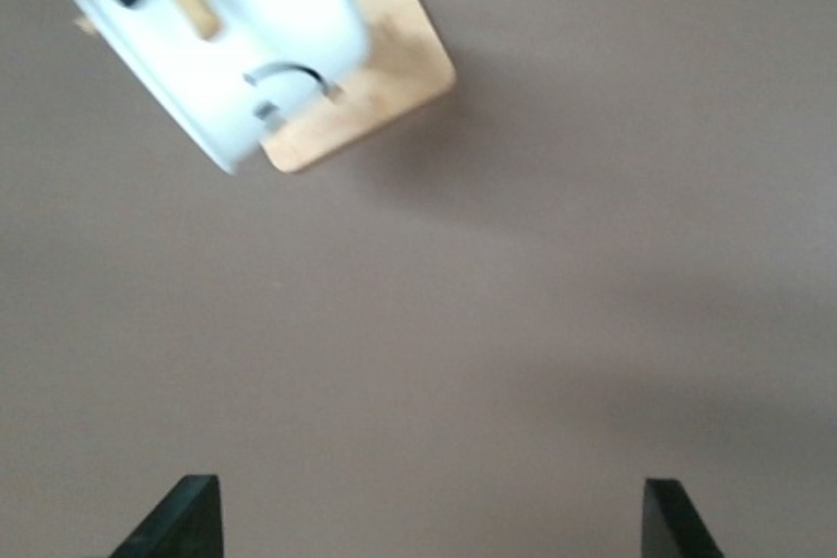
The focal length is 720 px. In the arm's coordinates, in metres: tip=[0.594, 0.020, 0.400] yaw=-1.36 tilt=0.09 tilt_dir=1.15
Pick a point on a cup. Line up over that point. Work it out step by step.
Cup: pixel (250, 0)
Spot straight below the gripper: (500, 304)
Error right in the picture ~ -0.082 m
Error up in the picture ~ 0.153 m
Picture right, in the arm's axes = (cos(yaw), sin(yaw)) = (cos(-1.36), sin(-1.36)) = (0.209, -0.978)
Picture up, in the arm's axes = (-sin(yaw), cos(yaw)) = (0.978, 0.209)
Move = error right * picture right + error up * picture up = -0.082 * (0.209, -0.978) + 0.153 * (0.978, 0.209) = (0.132, 0.112) m
New position = tip + move = (0.594, 0.020) + (0.132, 0.112) = (0.726, 0.132) m
Distance to move = sqrt(0.132**2 + 0.112**2) = 0.173 m
Lined up before the move (within 0.02 m)? 0.173 >= 0.02, so no
